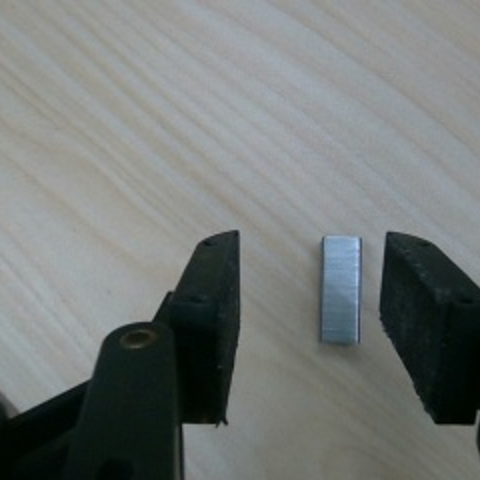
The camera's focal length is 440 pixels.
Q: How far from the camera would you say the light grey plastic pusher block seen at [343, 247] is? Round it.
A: 0.14m
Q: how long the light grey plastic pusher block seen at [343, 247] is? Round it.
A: 0.03m
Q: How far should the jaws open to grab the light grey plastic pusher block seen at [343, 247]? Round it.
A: 0.01m
